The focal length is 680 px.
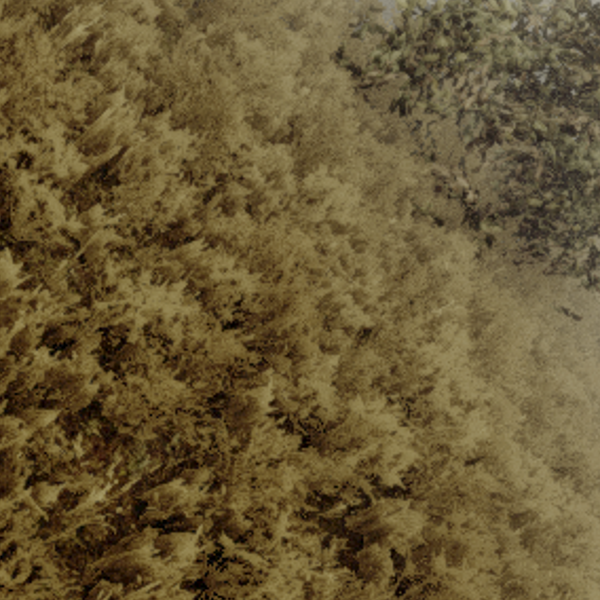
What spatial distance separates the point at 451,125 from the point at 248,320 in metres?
5.67

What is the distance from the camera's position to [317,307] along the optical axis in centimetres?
557

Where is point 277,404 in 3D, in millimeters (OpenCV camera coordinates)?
(-154, 657, 4441)

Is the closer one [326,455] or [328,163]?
[326,455]

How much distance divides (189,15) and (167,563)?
4720 millimetres

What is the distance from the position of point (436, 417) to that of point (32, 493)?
379cm

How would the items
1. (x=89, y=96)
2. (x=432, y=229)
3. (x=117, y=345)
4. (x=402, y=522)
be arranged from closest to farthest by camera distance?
(x=117, y=345) < (x=89, y=96) < (x=402, y=522) < (x=432, y=229)

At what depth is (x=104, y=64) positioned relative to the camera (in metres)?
4.60

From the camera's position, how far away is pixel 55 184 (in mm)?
3928

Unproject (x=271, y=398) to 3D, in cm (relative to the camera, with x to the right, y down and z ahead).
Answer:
(-18, 58, 415)

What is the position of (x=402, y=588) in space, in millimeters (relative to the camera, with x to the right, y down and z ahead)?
(705, 2000, 4975)

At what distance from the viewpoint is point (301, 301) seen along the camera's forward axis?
424cm

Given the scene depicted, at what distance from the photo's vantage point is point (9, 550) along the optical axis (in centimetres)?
265

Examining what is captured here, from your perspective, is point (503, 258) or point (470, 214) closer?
point (470, 214)

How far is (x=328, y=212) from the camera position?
5798 mm

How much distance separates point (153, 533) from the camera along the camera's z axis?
313 cm

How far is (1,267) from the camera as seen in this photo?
311 cm

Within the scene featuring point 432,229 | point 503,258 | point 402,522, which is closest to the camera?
point 402,522

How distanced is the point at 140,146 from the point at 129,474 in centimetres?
198

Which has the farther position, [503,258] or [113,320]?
[503,258]

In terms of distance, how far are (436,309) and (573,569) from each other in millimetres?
2534

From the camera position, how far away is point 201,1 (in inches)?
236

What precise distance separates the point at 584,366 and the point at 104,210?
289 inches
